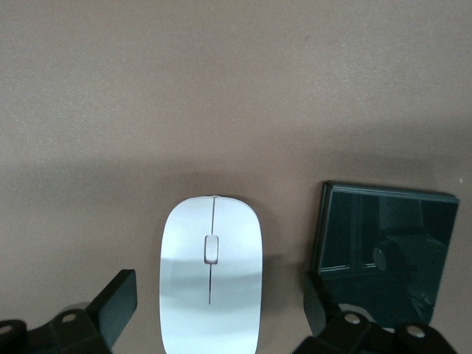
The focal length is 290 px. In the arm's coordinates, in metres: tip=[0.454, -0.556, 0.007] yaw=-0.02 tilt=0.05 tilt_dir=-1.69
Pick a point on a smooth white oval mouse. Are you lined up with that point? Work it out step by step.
Smooth white oval mouse: pixel (212, 275)
Going straight down, the gripper lands at: (220, 288)
Offset right in the picture ≈ -0.003 m
Offset up in the picture ≈ 0.013 m
Picture right, in the arm's axes = (cos(yaw), sin(yaw)) = (cos(-0.02), sin(-0.02)) = (1.000, -0.020)
Picture up, in the arm's axes = (-sin(yaw), cos(yaw)) = (0.020, 1.000)
Move = offset right × picture right + offset up × picture up = -0.003 × (1.000, -0.020) + 0.013 × (0.020, 1.000) = (-0.003, 0.013) m
Goal = tip + move = (0.454, -0.556) + (-0.003, 0.013) = (0.451, -0.543) m
Length of the move = √((-0.003)² + 0.013²) = 0.013 m
Lined up (within 0.02 m)? 0.013 < 0.02, so yes
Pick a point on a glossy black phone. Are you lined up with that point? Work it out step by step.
Glossy black phone: pixel (383, 239)
Going straight down, the gripper lands at: (220, 288)
Offset right in the picture ≈ 0.091 m
Offset up in the picture ≈ 0.028 m
Picture right, in the arm's axes = (cos(yaw), sin(yaw)) = (cos(-0.02), sin(-0.02)) = (1.000, -0.020)
Picture up, in the arm's axes = (-sin(yaw), cos(yaw)) = (0.020, 1.000)
Move = offset right × picture right + offset up × picture up = 0.091 × (1.000, -0.020) + 0.028 × (0.020, 1.000) = (0.092, 0.026) m
Goal = tip + move = (0.454, -0.556) + (0.092, 0.026) = (0.546, -0.530) m
Length of the move = √(0.092² + 0.026²) = 0.096 m
Lined up (within 0.02 m)? 0.096 ≥ 0.02, so no
